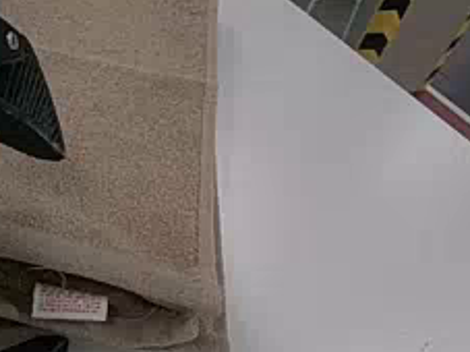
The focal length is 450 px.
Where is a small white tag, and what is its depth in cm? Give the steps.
Pixel: (69, 303)
Endpoints: (34, 299), (105, 311)
Size in pixels = sqrt((105 - 34)^2 + (311 - 299)^2) = 72 px
True size ≈ 2.9 cm
Depth = focal length * true size / size in pixels = 450 * 2.9 / 72 = 18.1 cm
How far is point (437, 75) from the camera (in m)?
3.170
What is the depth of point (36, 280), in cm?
18.9
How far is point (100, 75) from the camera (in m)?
0.313
